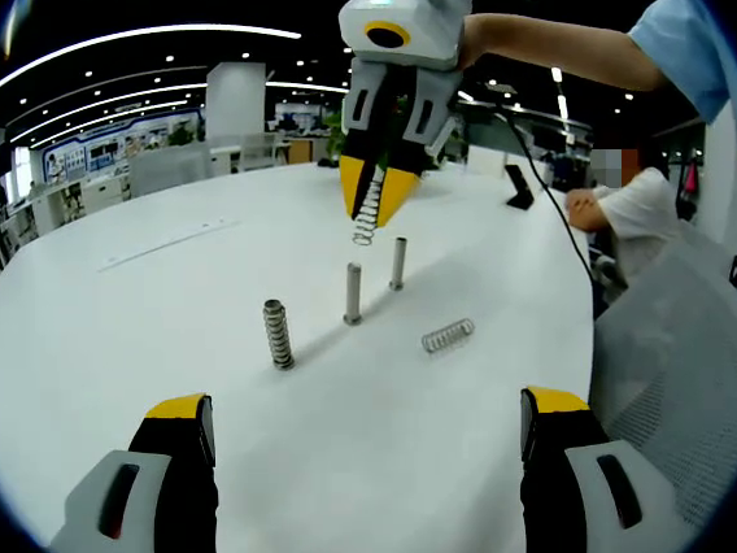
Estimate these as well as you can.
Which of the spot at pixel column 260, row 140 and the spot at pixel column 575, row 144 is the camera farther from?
The spot at pixel column 575, row 144
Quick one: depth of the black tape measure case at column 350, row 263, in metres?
I don't see the black tape measure case anywhere in the frame.
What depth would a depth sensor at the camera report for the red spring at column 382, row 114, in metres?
I can't spot any red spring.
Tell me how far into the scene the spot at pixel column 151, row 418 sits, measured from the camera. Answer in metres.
About 0.061 m
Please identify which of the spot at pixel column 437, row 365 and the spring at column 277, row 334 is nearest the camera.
The spring at column 277, row 334
